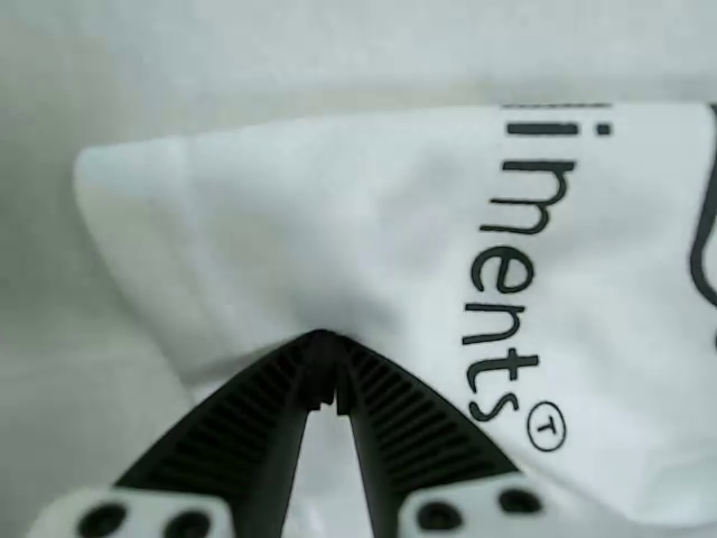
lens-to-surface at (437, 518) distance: 3.4 in.
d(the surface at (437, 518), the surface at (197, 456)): 1.9 in.
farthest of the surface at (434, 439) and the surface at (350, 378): The surface at (350, 378).
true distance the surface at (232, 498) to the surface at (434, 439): 1.6 in.
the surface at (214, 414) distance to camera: 4.4 in.
